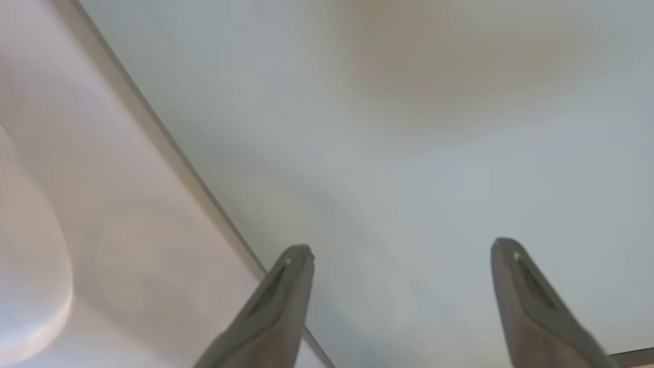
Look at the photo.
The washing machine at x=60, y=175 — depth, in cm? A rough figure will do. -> 27 cm
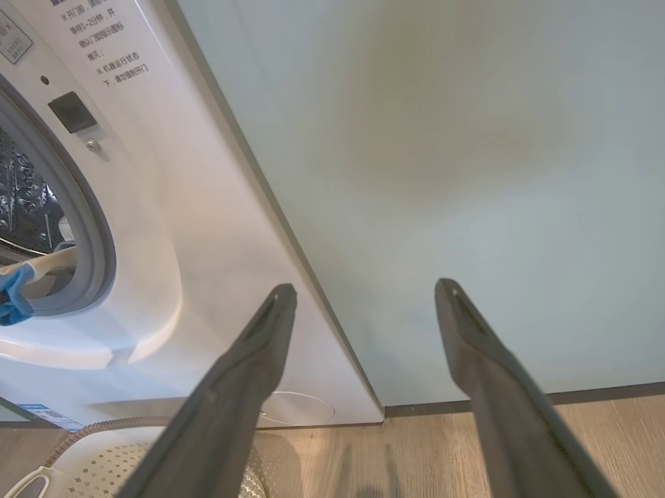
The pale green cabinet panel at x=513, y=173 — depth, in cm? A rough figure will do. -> 20 cm
